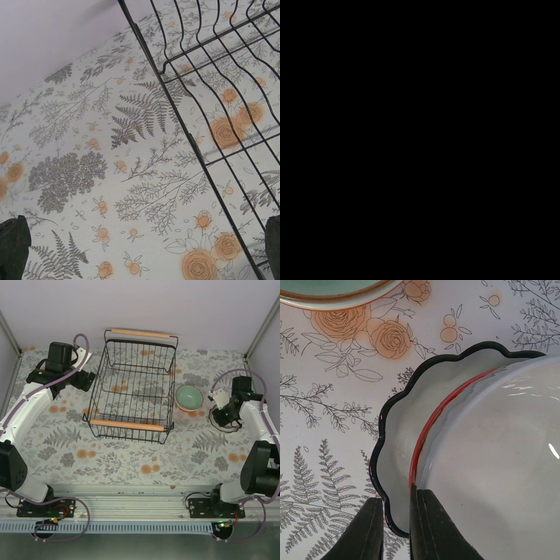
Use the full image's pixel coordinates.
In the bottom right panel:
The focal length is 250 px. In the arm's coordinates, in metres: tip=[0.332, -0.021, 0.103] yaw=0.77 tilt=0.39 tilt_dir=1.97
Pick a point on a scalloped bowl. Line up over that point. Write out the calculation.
Scalloped bowl: pixel (399, 432)
Where the gripper would land: (383, 472)
Offset right in the image ≈ 0.011 m
Offset up in the image ≈ 0.023 m
Image right, in the arm's axes = (cos(yaw), sin(yaw)) = (cos(0.77), sin(0.77)) = (0.718, 0.696)
Image up, in the arm's axes = (-sin(yaw), cos(yaw)) = (-0.696, 0.718)
Move = offset right × image right + offset up × image up = 0.011 × (0.718, 0.696) + 0.023 × (-0.696, 0.718) = (-0.008, 0.024) m
Goal = tip + move = (0.332, -0.021) + (-0.008, 0.024) = (0.324, 0.003) m
Length of the move = √((-0.008)² + 0.024²) = 0.025 m
Lined up before the move (within 0.02 m)? 0.025 ≥ 0.02, so no
